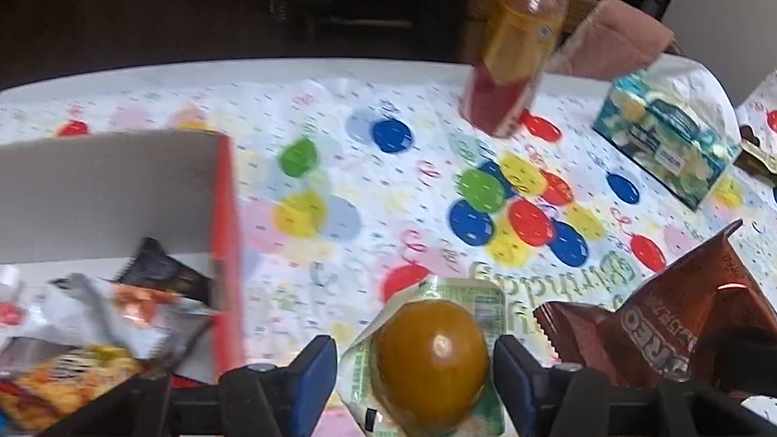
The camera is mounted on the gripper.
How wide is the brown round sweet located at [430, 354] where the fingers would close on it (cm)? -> 3.8 centimetres.
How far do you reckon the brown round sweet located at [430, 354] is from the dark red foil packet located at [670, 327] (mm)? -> 88 millimetres.
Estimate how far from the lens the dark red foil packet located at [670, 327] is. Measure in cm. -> 15.9 centimetres.
